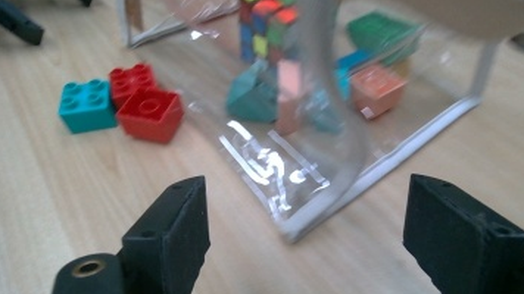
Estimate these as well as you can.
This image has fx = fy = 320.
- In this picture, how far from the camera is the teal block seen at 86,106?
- Around 8.5 inches.
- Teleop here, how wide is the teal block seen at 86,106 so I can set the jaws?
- Around 1.3 inches.
